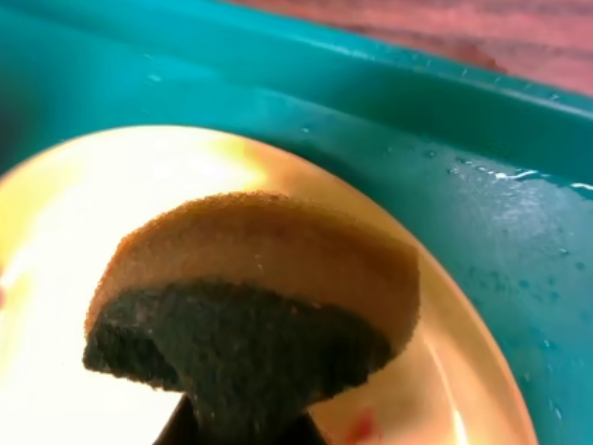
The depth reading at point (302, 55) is 12.1 centimetres.
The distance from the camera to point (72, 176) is 13.3 centimetres.
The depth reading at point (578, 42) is 11.8 centimetres.
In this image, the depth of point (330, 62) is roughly 11.9 centimetres.
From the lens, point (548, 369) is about 12.4 centimetres away.
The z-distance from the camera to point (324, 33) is 11.6 centimetres.
